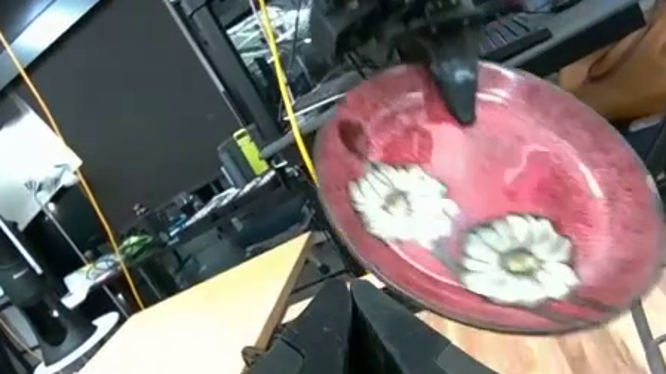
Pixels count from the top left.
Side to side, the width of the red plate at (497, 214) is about 21.0 centimeters.
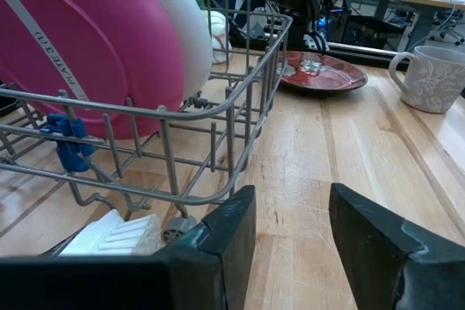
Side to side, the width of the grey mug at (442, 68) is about 12.8 centimeters.
